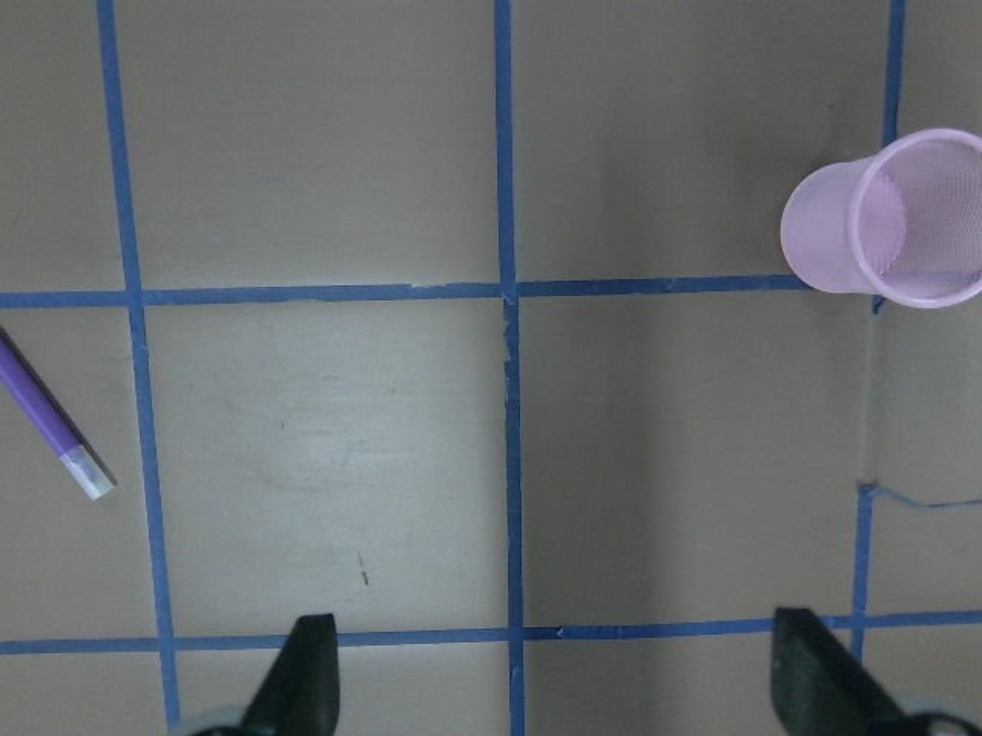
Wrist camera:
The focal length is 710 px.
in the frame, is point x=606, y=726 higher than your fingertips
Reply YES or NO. NO.
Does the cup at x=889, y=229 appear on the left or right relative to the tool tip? right
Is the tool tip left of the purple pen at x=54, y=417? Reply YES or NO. NO.
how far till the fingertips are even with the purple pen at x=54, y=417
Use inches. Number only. 11.8
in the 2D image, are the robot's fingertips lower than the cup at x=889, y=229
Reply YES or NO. YES.
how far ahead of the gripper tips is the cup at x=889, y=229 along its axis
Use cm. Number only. 30.5
